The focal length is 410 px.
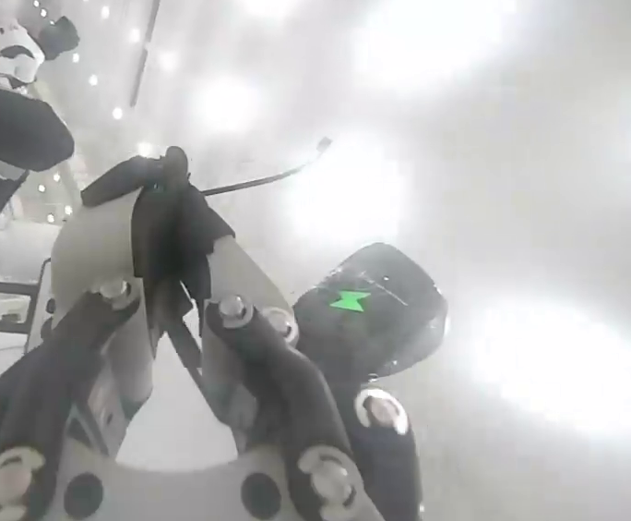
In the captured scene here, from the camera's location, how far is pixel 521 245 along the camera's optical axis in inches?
130.45

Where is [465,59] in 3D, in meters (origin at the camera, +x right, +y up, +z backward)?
(1.044, 1.520, -3.388)

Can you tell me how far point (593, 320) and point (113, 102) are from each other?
5996 mm

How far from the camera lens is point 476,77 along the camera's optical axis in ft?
10.993

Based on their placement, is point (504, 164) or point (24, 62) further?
point (504, 164)

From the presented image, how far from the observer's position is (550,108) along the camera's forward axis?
10.245 feet

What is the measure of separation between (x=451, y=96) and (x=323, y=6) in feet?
5.512

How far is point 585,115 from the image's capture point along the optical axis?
3.026 meters

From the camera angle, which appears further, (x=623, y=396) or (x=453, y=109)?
(x=453, y=109)

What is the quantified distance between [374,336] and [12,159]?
571 millimetres

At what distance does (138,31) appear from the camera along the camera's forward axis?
17.390ft

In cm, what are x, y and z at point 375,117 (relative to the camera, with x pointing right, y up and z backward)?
(47.9, 129.5, -388.6)

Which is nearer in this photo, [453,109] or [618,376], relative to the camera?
[618,376]

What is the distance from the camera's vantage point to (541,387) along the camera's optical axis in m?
3.353

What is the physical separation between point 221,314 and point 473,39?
380.6cm

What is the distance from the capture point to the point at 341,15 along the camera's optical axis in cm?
398.1

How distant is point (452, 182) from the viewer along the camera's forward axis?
354.4 centimetres

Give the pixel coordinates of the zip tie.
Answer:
[270,178]
